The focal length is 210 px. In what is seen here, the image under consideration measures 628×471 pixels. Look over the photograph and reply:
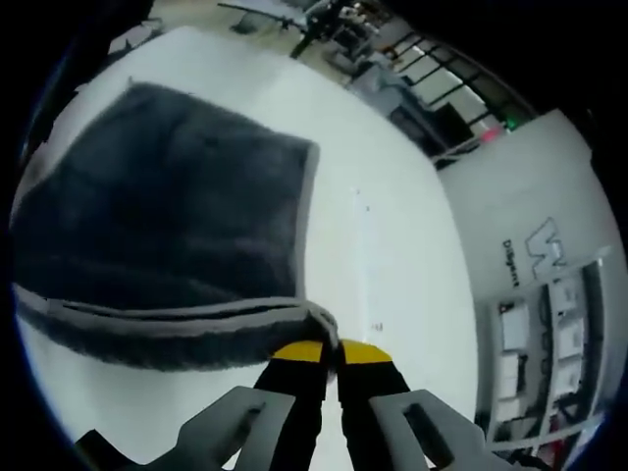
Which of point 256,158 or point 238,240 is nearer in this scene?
point 238,240

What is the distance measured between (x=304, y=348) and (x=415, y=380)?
1.043 ft

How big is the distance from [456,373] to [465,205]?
2.286m

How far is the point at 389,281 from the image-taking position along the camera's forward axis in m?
0.320

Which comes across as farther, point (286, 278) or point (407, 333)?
point (407, 333)

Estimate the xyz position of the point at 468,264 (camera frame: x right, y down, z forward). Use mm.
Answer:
(1631, 231, 2006)

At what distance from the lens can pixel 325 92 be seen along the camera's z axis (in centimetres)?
45.0

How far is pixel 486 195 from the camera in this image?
6.097ft

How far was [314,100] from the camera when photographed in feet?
1.301

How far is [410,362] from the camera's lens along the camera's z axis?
0.290m

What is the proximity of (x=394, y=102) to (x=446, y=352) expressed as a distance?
7.087 feet

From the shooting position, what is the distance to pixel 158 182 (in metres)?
0.144

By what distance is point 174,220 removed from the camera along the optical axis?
149 millimetres

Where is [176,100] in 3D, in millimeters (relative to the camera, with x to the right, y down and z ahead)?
(-214, -204, 180)

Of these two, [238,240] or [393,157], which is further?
[393,157]

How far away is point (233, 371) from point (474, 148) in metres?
2.839

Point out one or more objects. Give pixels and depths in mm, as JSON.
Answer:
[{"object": "white table", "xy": [392, 255], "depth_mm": 351}, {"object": "towel", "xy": [167, 217], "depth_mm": 146}]

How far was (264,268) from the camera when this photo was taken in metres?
0.196
